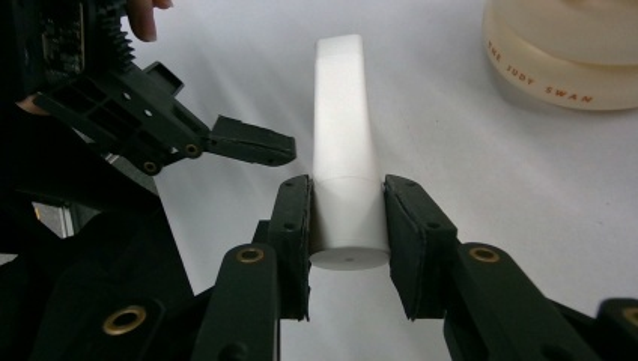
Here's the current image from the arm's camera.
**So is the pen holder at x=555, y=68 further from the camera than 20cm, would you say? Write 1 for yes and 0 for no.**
0

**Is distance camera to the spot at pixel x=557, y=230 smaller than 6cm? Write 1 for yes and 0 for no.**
0

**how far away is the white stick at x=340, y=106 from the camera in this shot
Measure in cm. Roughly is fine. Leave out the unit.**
10

